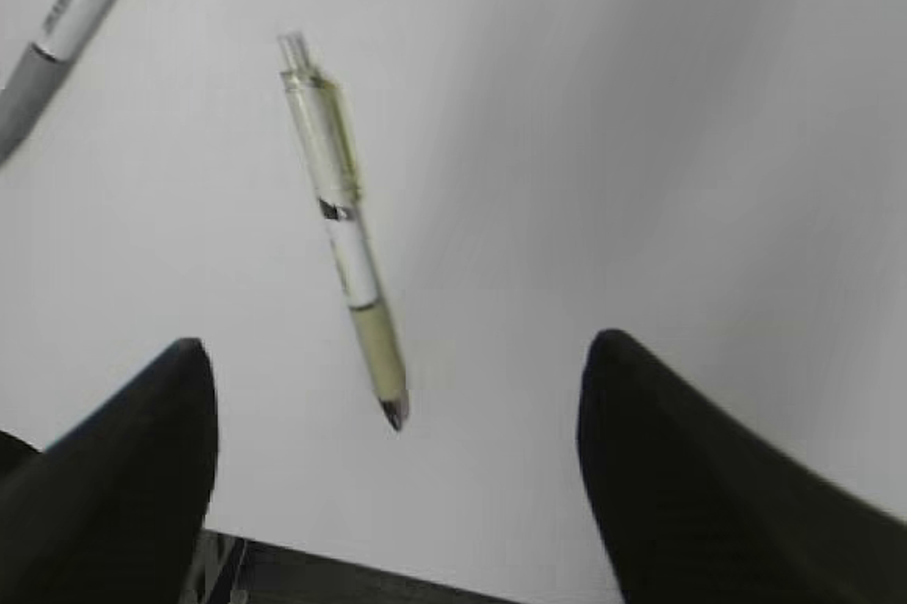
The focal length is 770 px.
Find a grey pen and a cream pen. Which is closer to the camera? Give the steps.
Grey pen: pixel (69, 22), depth ≈ 23.3 cm
Cream pen: pixel (343, 226), depth ≈ 25.8 cm
Comparison: 23.3 < 25.8
Closer to the camera: grey pen
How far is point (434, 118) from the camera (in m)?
0.25
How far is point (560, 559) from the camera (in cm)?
32.0
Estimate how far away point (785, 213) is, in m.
0.27
